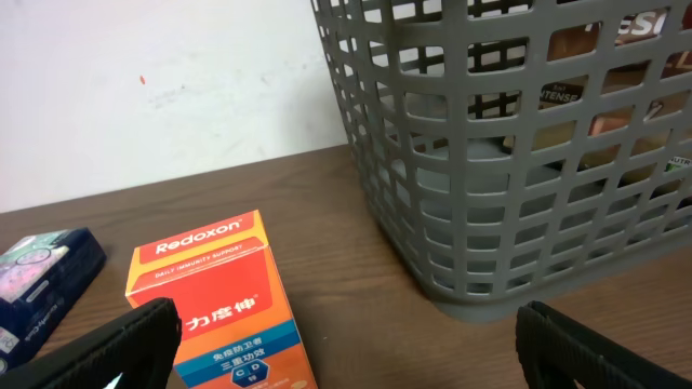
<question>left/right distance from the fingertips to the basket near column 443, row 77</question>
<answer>4.3 cm right, approximately.</answer>
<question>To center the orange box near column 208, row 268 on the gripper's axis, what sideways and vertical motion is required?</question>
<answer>It's 6.7 cm left and 3.3 cm down in the gripper's frame.</answer>
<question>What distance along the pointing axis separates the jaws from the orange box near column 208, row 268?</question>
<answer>Approx. 6.4 cm.</answer>
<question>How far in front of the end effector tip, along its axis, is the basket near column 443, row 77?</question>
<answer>9.5 cm or so.</answer>
